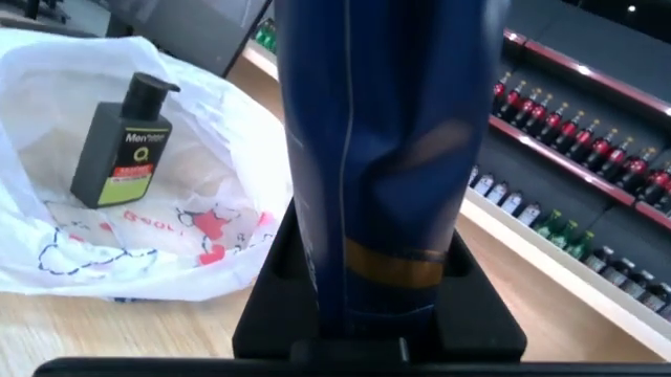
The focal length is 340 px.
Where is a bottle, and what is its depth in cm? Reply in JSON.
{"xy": [129, 131], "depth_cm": 32.0}
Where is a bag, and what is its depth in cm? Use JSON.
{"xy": [138, 254], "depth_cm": 26.1}
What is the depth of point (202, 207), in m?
0.430
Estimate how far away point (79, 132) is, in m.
0.386
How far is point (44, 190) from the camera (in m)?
0.331
